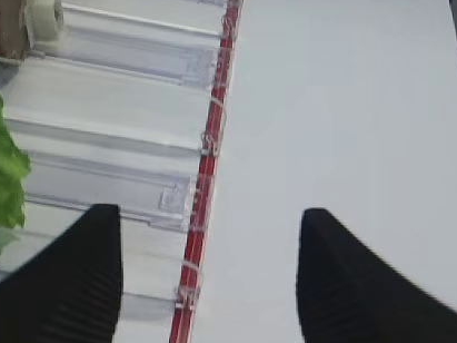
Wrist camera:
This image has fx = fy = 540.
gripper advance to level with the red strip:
14.0 centimetres.
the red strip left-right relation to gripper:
Left.
